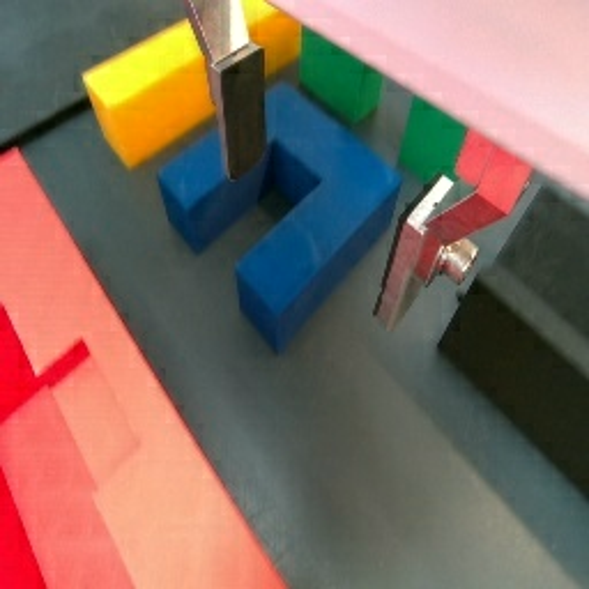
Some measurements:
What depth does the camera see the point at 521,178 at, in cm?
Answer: 7.9 cm
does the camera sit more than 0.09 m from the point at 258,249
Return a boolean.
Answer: True
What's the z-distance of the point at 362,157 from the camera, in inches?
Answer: 8.3 in
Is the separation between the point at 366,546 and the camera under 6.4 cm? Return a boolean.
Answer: False
